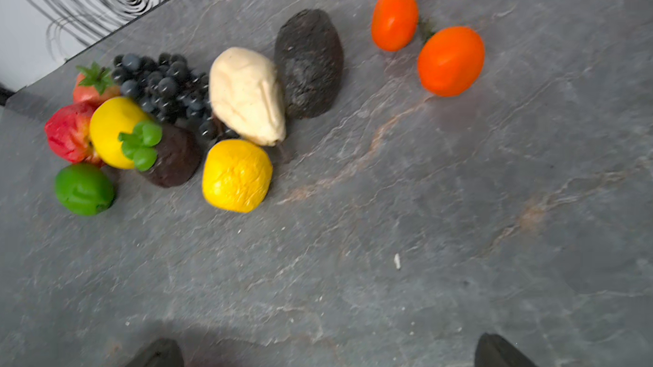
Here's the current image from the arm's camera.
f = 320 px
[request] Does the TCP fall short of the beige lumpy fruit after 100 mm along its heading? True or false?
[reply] True
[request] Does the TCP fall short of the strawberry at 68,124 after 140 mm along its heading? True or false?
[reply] True
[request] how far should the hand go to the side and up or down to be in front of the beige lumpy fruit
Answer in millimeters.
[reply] 64 mm to the left, 26 mm up
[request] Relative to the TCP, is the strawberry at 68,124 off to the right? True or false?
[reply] False
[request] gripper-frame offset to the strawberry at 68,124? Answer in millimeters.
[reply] 292 mm to the left, 31 mm down, 288 mm forward
